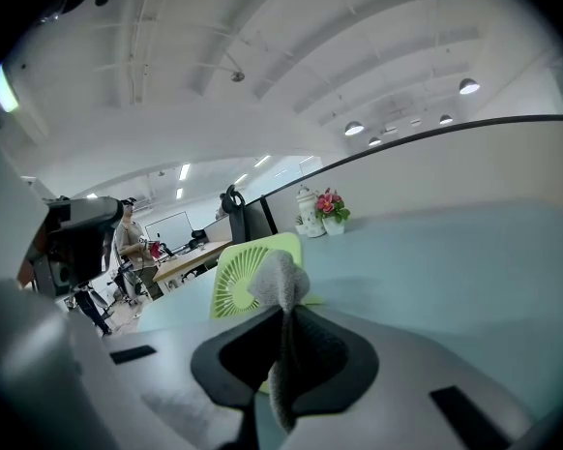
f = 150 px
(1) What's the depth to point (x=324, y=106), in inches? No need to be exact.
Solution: 132
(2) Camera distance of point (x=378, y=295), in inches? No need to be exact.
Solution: 6
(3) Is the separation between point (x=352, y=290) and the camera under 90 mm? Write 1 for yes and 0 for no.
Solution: 0
